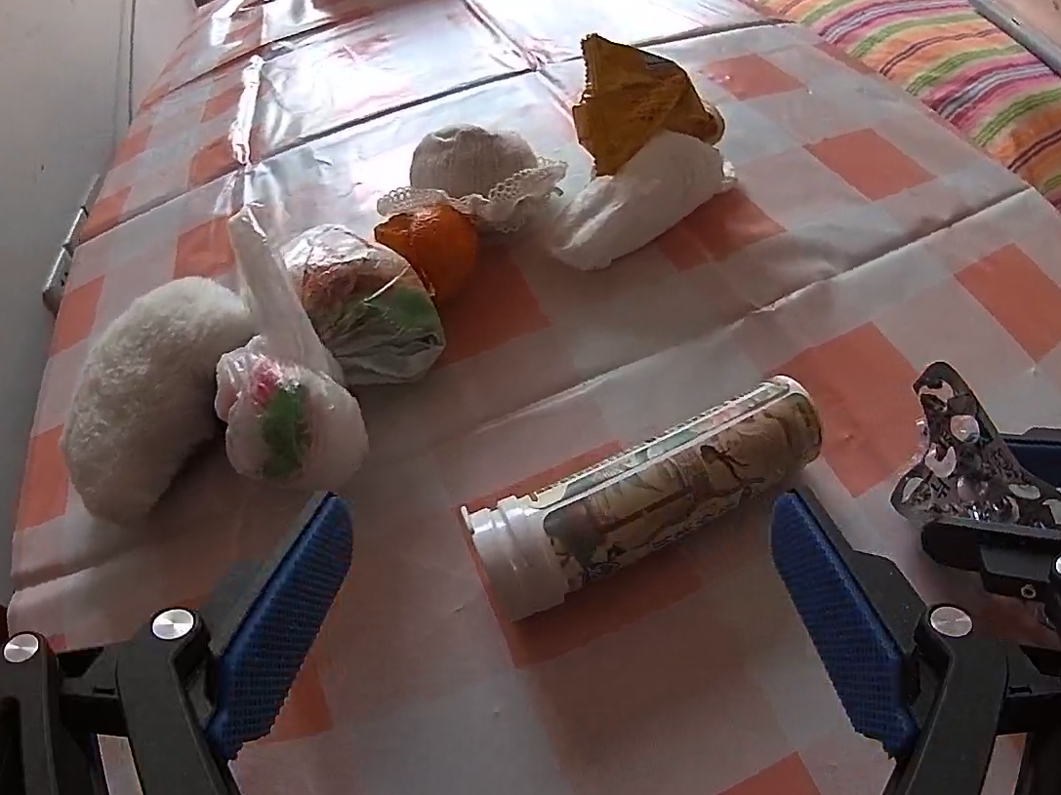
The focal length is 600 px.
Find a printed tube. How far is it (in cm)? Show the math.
Position in the image: (645, 494)
Opposite edges: (630, 448), (670, 544)
Apparent span = sqrt((670 - 630)**2 + (544 - 448)**2) = 104 px
Real span ~ 2.8 cm
Depth = focal length * real span / apparent span = 600 * 2.8 / 104 = 16.2 cm
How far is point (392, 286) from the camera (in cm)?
20.0
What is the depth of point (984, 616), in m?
0.14
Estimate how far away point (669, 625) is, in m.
0.15
